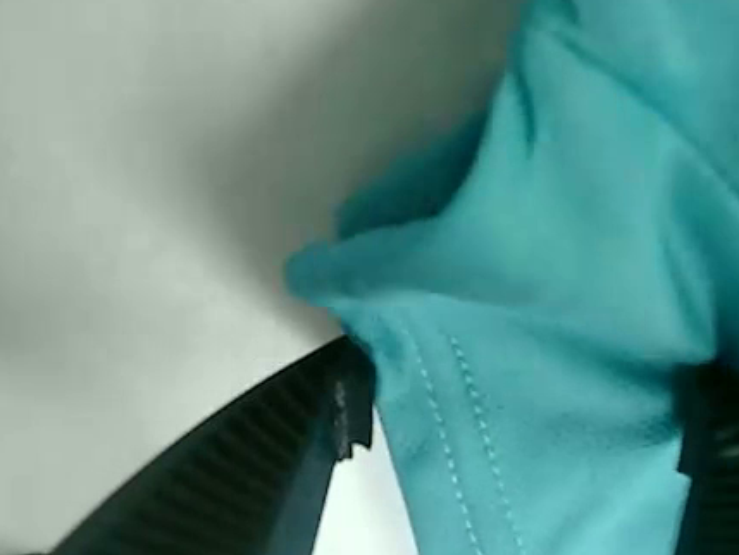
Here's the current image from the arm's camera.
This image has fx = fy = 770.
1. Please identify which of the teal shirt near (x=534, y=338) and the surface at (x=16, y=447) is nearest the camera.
The teal shirt near (x=534, y=338)
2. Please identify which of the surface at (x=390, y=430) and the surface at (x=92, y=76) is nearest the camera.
The surface at (x=92, y=76)
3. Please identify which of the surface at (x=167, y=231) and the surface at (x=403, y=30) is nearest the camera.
The surface at (x=403, y=30)
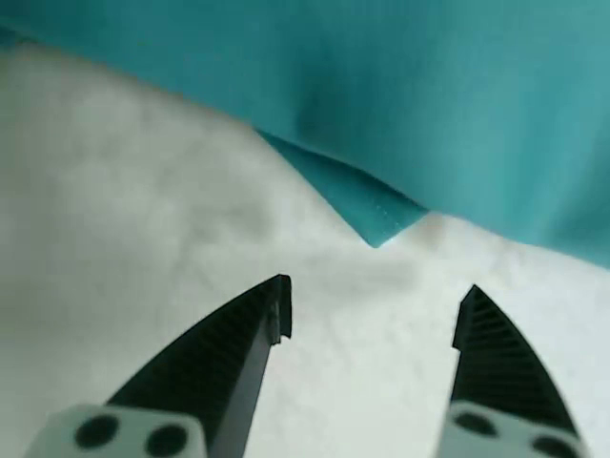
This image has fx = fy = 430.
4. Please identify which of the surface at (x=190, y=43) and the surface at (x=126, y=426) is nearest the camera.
The surface at (x=126, y=426)
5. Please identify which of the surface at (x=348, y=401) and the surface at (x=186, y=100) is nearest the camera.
The surface at (x=186, y=100)
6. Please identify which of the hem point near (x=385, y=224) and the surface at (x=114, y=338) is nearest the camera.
The hem point near (x=385, y=224)
